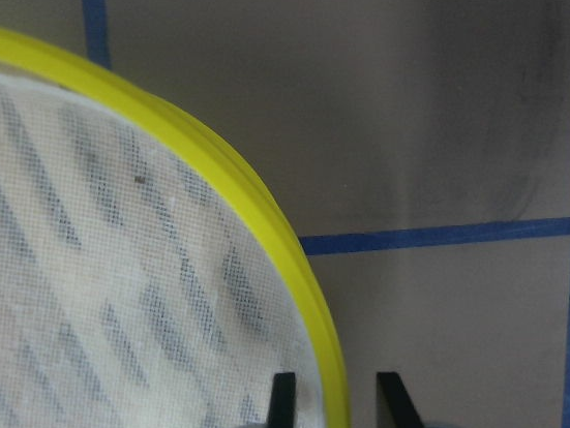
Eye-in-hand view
Depth to point (427, 257), please. (Unit: cm) Number only. -> 25.0
need distance point (427, 257) to point (491, 239)
(Unit: cm) Number only. -> 3.6
Guess how far point (491, 239) is from the lens. (Unit: cm) Number only. -> 25.2
In this image, is point (45, 360) over 40 cm away from the camera? -> no
